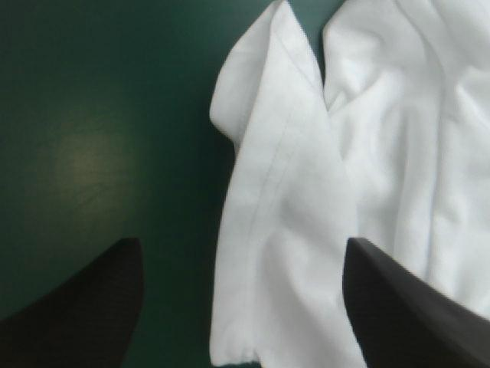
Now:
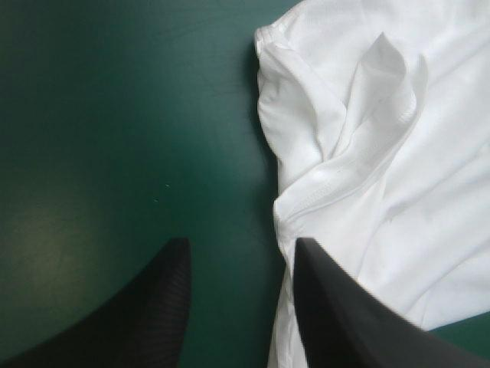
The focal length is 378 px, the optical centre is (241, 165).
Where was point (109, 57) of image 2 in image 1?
out of view
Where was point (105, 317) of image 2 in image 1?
on the gripper
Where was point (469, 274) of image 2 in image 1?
out of view
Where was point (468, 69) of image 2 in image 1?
out of view
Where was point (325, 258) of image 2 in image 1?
on the gripper
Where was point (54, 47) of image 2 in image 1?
out of view
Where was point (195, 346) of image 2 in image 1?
out of view
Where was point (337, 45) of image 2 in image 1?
out of view
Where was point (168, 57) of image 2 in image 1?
out of view
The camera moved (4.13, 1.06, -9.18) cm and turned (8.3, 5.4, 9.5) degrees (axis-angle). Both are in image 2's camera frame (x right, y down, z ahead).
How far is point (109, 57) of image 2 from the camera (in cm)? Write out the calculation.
Match in image 1: out of view, so can't triangulate
Depth by eye: about 26.5 cm
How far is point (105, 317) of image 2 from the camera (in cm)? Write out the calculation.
Match in image 1: it moves with the camera, so can't triangulate
Depth by eye: about 7.4 cm
